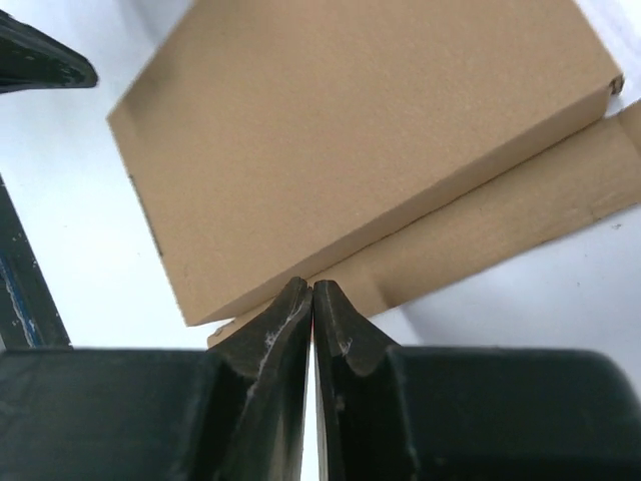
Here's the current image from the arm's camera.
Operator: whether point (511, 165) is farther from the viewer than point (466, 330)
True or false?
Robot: false
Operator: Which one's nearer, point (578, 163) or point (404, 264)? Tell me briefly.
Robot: The closer one is point (578, 163).
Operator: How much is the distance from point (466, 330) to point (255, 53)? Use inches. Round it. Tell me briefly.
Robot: About 6 inches apart.
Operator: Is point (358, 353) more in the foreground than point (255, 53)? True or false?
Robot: true
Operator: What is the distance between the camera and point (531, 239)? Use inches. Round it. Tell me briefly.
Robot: That's 6 inches.
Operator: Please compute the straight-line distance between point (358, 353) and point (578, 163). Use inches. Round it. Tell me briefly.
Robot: 4 inches or so.
